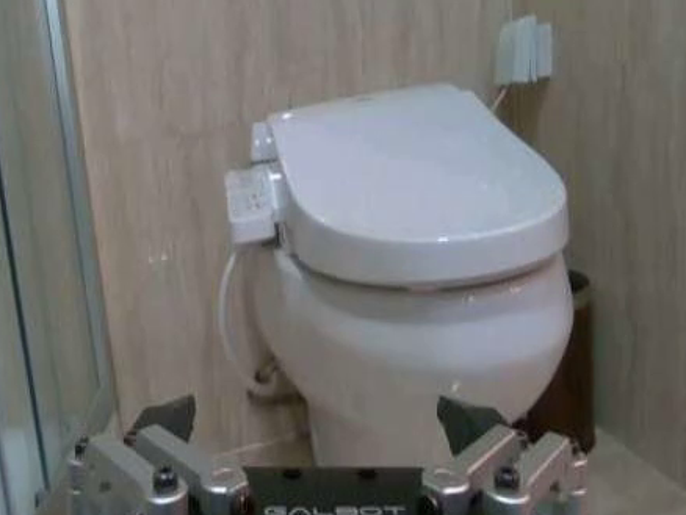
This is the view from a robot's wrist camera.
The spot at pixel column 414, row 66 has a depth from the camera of 110 cm.
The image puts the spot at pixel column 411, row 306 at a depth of 54 cm.
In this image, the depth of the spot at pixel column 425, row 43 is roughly 109 cm.
